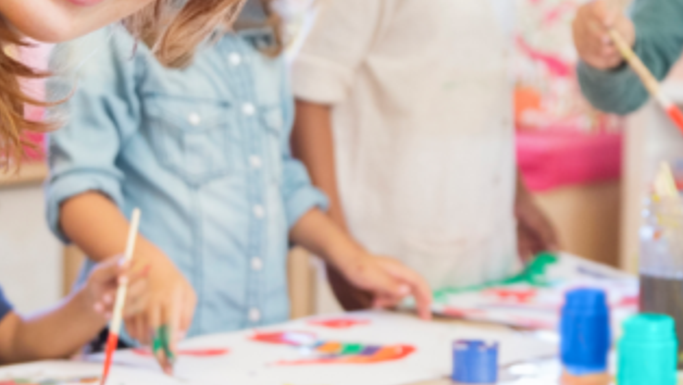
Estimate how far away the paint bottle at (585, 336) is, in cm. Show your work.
Opposite edges: (584, 286), (586, 374)
Real size ~ 7.9 cm
Size in pixels = sqrt((586 - 584)**2 + (374 - 286)**2) = 88 px
Focal length ~ 1420 px
Distance = focal length * real size / size in pixels = 1420 * 7.9 / 88 = 127.5 cm
